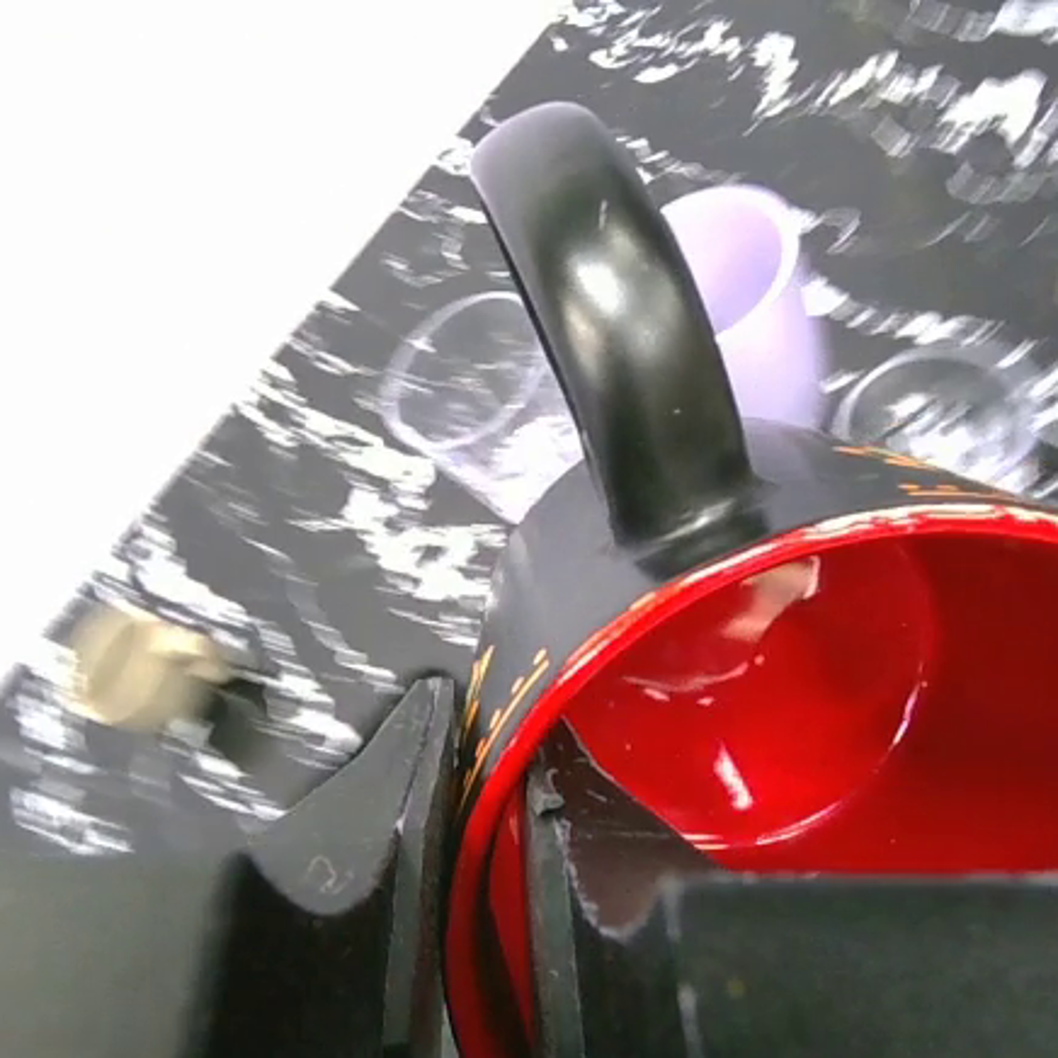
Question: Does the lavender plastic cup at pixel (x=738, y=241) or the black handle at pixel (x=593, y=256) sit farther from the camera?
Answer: The lavender plastic cup.

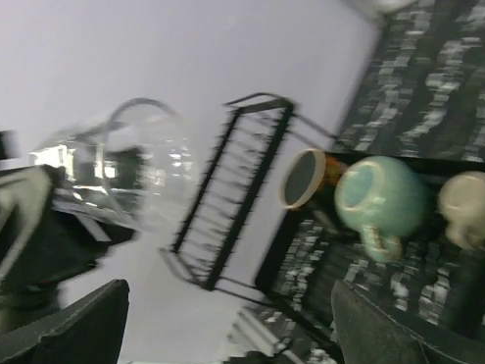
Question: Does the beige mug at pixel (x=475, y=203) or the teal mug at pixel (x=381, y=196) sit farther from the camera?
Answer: The teal mug.

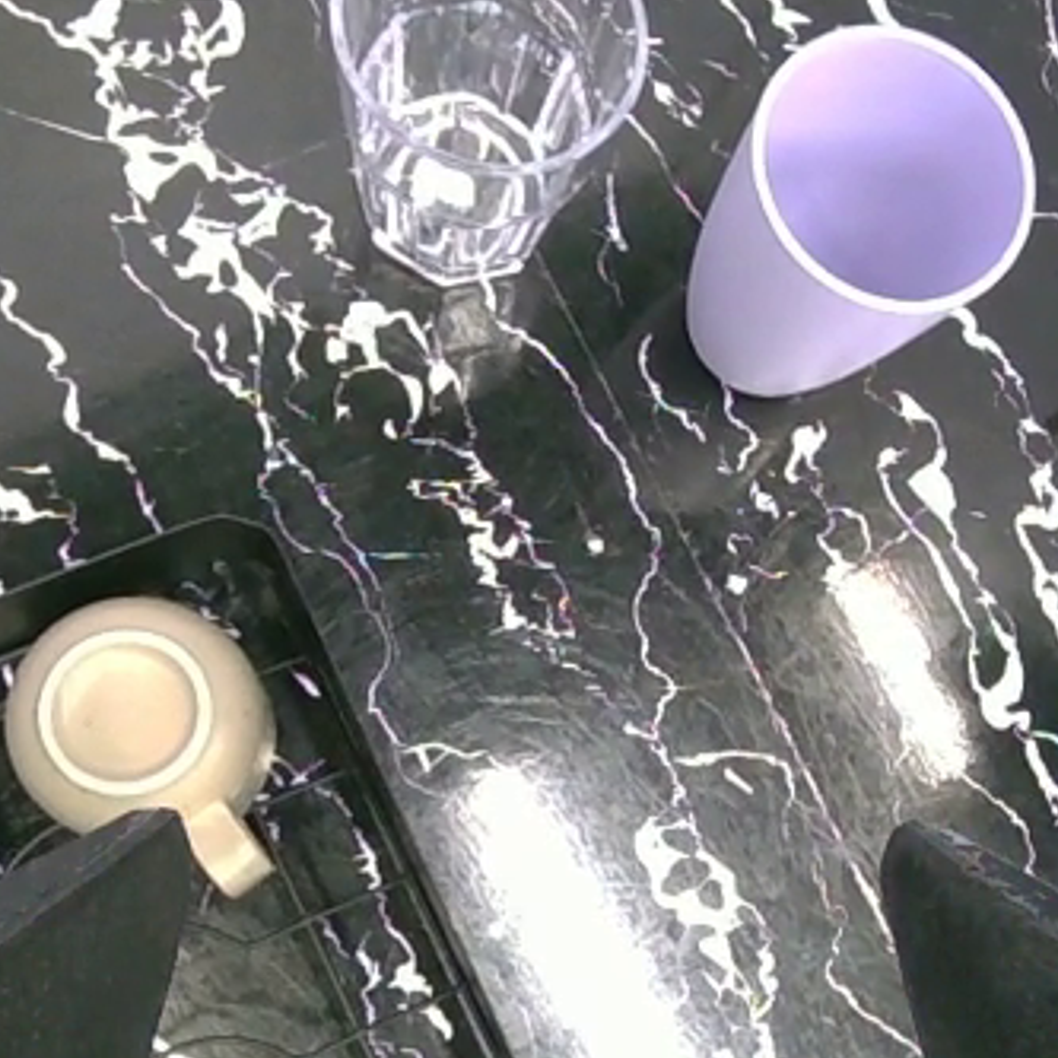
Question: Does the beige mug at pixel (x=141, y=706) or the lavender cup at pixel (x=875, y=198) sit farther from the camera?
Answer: The lavender cup.

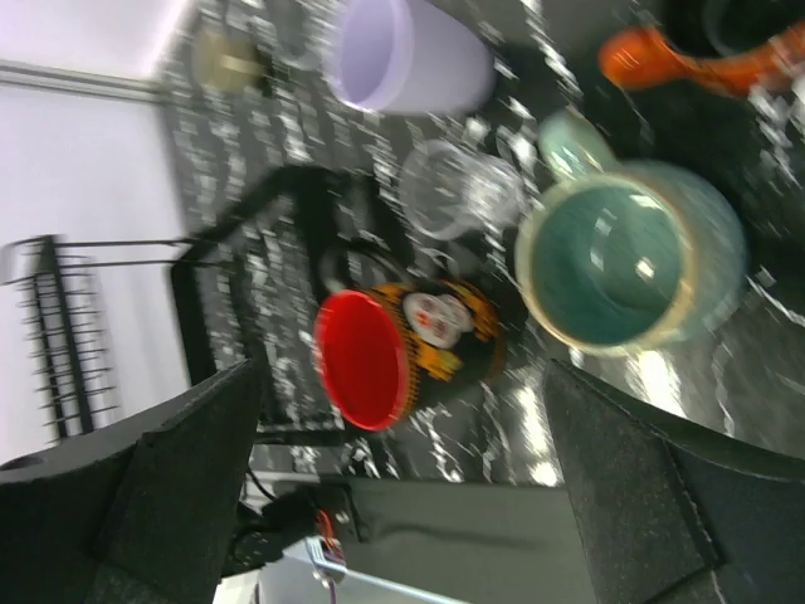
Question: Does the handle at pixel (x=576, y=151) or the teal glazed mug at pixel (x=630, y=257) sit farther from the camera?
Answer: The teal glazed mug.

